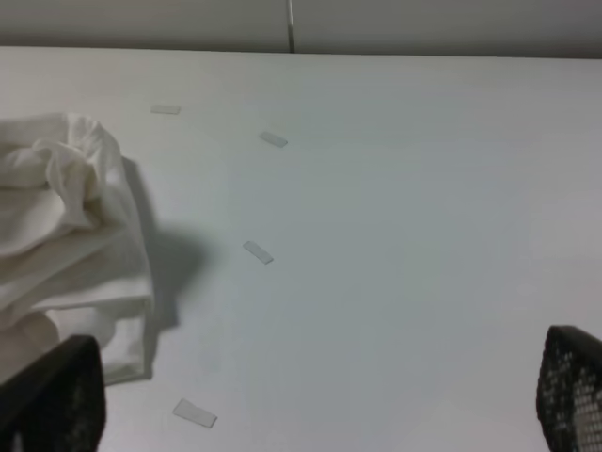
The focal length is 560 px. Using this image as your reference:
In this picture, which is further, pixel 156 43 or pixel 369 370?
pixel 156 43

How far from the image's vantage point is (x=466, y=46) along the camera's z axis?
0.632 metres

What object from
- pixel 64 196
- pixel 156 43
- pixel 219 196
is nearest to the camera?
pixel 64 196

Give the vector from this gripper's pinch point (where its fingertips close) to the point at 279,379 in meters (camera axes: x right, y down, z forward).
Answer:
(-0.016, 0.060, 0.225)

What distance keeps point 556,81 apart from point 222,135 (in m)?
0.339

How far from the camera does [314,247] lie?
423mm

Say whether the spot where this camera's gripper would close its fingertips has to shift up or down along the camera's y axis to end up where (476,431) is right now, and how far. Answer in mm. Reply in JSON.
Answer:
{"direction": "down", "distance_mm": 82}

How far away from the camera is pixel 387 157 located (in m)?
0.499

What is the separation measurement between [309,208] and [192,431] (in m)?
0.198

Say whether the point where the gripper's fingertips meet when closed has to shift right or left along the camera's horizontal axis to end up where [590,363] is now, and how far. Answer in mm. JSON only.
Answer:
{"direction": "right", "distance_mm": 46}

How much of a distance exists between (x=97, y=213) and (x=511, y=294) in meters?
0.275

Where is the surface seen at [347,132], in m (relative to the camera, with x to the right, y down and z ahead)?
(0.045, -0.091, 0.529)

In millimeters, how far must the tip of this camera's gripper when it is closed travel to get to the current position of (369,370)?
238

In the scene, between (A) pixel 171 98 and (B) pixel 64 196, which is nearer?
(B) pixel 64 196

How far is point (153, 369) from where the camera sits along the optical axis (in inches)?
13.88

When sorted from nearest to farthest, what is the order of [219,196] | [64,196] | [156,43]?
[64,196] → [219,196] → [156,43]

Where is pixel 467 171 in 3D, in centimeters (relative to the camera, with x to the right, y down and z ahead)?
(14.2, -4.9, 48.1)

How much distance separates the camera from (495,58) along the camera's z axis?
23.86 inches

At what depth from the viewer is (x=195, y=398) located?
337mm

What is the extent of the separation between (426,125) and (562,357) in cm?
44.4

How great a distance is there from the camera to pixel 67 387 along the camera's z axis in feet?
0.338

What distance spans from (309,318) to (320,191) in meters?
0.130

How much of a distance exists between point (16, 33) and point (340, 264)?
1.758ft

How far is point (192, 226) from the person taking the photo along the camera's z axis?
1.455 ft

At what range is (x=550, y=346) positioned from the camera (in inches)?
4.48

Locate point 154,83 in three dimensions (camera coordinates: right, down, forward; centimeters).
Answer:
(-15.3, -15.5, 60.4)
